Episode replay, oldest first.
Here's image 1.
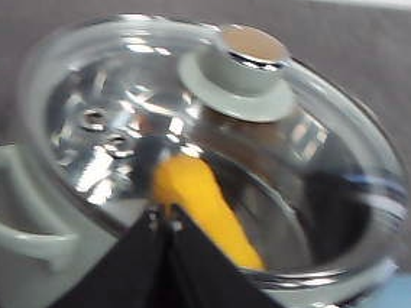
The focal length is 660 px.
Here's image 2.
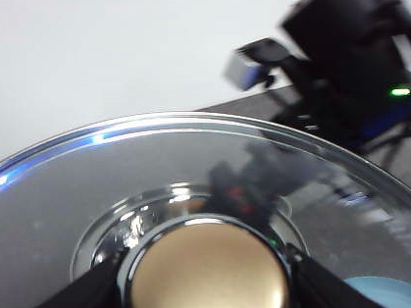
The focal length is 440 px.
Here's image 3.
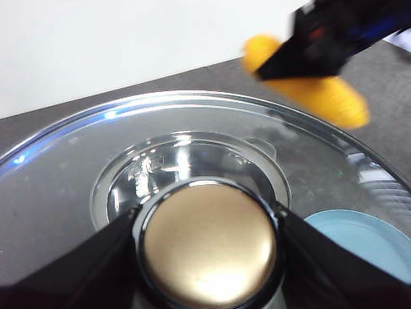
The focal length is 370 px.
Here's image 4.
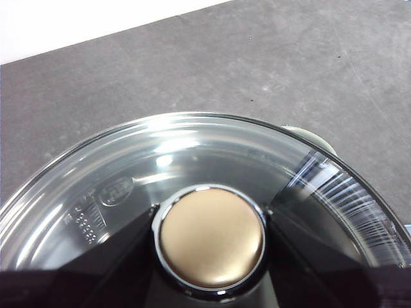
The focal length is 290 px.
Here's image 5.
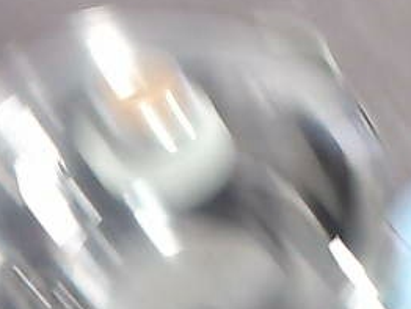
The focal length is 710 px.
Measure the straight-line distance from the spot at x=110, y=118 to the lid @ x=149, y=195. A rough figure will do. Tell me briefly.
The spot at x=110, y=118 and the lid @ x=149, y=195 are 4 centimeters apart.
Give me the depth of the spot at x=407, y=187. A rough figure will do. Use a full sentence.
The range from the camera to the spot at x=407, y=187 is 53 centimeters.
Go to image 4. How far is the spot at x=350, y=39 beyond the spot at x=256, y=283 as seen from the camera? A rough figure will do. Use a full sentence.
How much farther the spot at x=350, y=39 is than the spot at x=256, y=283 from the camera: 50 centimeters.
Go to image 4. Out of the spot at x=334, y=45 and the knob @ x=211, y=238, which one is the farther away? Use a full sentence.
From the camera's viewpoint, the farther of the spot at x=334, y=45 and the knob @ x=211, y=238 is the spot at x=334, y=45.
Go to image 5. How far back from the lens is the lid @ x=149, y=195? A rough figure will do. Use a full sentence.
From where the picture was taken, the lid @ x=149, y=195 is about 35 centimeters away.
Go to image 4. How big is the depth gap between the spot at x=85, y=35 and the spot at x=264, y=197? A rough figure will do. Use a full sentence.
Measured from the camera, the spot at x=85, y=35 sits behind the spot at x=264, y=197 by 38 centimeters.
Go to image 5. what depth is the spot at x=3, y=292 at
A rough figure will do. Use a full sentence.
The spot at x=3, y=292 has a depth from the camera of 36 centimeters.
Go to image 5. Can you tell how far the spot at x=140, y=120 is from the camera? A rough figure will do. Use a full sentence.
Seen from the camera, the spot at x=140, y=120 lies at a depth of 34 centimeters.
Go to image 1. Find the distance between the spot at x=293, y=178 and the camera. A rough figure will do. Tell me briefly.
The depth of the spot at x=293, y=178 is 49 centimeters.
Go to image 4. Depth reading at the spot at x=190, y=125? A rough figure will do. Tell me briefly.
The depth at the spot at x=190, y=125 is 17 centimeters.
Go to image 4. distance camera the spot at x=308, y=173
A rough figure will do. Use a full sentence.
The estimated depth of the spot at x=308, y=173 from the camera is 16 centimeters.
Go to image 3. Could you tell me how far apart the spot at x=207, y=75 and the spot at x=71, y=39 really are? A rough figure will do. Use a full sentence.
The distance separating the spot at x=207, y=75 and the spot at x=71, y=39 is roughly 33 centimeters.
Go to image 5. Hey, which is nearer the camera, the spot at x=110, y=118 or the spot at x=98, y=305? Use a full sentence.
For the spot at x=110, y=118 versus the spot at x=98, y=305, closer to the camera is the spot at x=110, y=118.
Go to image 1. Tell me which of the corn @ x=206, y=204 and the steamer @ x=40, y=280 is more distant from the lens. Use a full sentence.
Of the two, the corn @ x=206, y=204 and the steamer @ x=40, y=280, the farther is the corn.
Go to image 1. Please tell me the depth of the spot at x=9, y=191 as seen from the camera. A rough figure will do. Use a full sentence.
The spot at x=9, y=191 lies at roughly 34 centimeters from the camera.
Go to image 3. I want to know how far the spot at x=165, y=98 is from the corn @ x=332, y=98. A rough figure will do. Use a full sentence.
Going straight from the spot at x=165, y=98 to the corn @ x=332, y=98 covers 18 centimeters.
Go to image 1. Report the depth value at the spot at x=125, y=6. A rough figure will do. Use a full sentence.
The distance from the camera to the spot at x=125, y=6 is 77 centimeters.
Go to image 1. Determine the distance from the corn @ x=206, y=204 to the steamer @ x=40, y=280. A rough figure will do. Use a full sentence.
distance from the corn @ x=206, y=204 to the steamer @ x=40, y=280 is roughly 11 centimeters
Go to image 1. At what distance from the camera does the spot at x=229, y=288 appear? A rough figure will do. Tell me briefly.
The depth of the spot at x=229, y=288 is 10 centimeters.
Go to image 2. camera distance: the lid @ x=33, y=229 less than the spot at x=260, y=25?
yes
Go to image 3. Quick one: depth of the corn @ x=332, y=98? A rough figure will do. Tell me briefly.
The depth at the corn @ x=332, y=98 is 33 centimeters.
